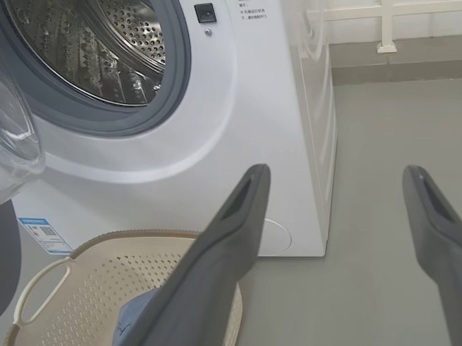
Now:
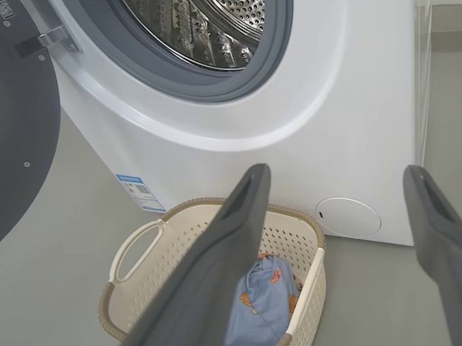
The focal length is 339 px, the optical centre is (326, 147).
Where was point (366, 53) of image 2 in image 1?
[256, 87]
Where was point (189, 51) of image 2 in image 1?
[97, 89]
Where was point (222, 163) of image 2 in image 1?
[132, 195]
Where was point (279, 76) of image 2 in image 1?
[182, 109]
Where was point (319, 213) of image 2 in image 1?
hidden
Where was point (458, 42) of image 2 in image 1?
[363, 75]
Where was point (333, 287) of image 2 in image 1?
[250, 305]
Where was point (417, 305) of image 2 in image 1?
[327, 310]
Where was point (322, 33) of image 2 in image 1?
[218, 72]
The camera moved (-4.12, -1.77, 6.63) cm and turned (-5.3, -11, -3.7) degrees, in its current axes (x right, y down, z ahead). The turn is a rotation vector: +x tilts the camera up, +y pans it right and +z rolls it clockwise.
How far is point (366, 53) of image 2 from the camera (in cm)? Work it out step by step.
Same point in image 1: (256, 87)
Lens distortion: small
With the camera's turn undone = (256, 87) rotated by (5.3, 11, 3.7) degrees = (326, 53)
Shift in x = 326 − 366 = -40 px
Pixels from centre = 326 − 326 = 0 px
Depth = (focal length × move right − pixels from centre × move ahead) ÷ shift = (339 × (-4.12) − 0 × 6.63) ÷ (-40) = (-1396.68 − 0) ÷ (-40) = -1396.68 ÷ (-40) = 34.9 cm
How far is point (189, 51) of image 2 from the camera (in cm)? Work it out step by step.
Same point in image 1: (97, 89)
Lens distortion: small
With the camera's turn undone = (97, 89) rotated by (5.3, 11, 3.7) degrees = (183, 52)
Shift in x = 183 − 189 = -6 px, too small to triangulate
Depth ≈ 56.4 cm
